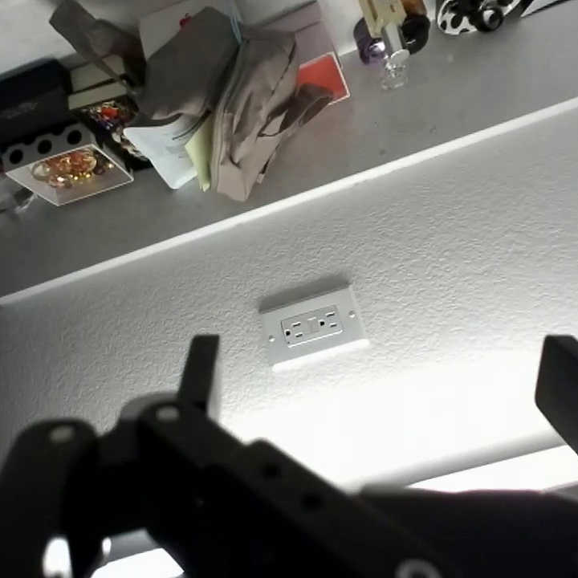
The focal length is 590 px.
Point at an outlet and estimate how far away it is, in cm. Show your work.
Pixel: (311, 326)
Endpoints: (283, 334), (340, 317)
Size in the image = √((340 - 283)² + (334 - 317)²) = 59 px
Actual size ≈ 6.5 cm
Depth = focal length · actual size / size in the image = 590 · 6.5 / 59 = 65.0 cm
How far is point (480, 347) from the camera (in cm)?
62.5
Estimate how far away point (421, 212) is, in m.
0.661
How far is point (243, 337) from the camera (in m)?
0.664
